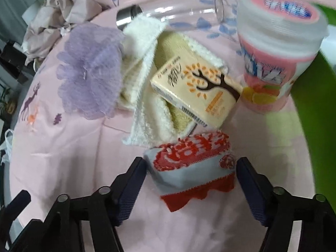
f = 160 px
the tissue pack seen at (197, 91) est. width - 2.9 in
distance from camera to the cream towel seen at (146, 107) - 5.2 in
